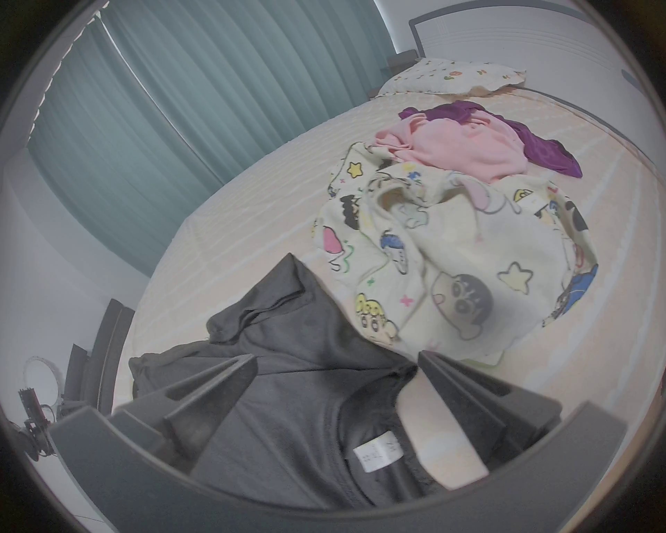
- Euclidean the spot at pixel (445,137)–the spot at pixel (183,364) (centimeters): 43.4
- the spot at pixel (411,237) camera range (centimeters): 11.5
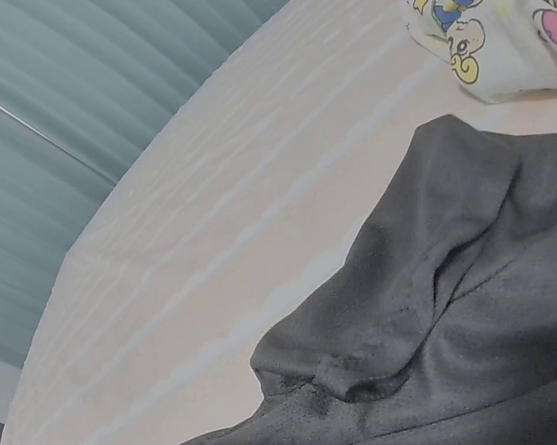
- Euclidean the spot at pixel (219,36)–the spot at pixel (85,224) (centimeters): 109.1
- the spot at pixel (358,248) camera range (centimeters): 14.3
